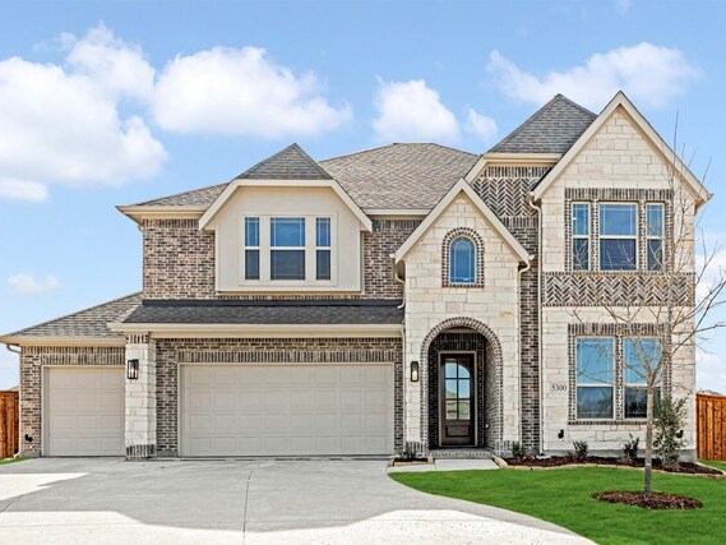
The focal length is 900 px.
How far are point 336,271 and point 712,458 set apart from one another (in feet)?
35.7

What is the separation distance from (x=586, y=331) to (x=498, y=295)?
86.3 inches

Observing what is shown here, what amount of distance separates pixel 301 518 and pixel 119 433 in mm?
10717

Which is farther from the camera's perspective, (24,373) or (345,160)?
(345,160)

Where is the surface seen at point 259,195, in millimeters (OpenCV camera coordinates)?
(-2503, -1854, 21671)

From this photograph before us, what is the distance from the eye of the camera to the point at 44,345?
21.9 m

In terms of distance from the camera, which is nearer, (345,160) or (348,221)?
(348,221)

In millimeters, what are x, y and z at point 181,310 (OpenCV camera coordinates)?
(-4350, 919, 21459)

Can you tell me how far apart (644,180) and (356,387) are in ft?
26.9

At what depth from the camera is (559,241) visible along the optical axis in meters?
20.3

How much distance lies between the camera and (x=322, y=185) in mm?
21536

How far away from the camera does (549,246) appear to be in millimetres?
20262

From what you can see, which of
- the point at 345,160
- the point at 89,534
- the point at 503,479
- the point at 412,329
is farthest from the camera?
the point at 345,160

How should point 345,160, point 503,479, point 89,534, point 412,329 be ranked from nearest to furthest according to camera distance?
1. point 89,534
2. point 503,479
3. point 412,329
4. point 345,160

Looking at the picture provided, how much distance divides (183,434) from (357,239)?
626cm

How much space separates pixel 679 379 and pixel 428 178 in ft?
28.0

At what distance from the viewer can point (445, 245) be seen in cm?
1979

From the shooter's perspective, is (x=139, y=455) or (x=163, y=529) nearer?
(x=163, y=529)

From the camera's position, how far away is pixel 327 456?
2115cm

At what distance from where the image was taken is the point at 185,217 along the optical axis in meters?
22.0

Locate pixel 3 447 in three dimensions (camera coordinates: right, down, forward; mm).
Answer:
(-9253, 4496, 22924)

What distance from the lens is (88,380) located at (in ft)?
72.8

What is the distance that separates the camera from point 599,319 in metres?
20.2
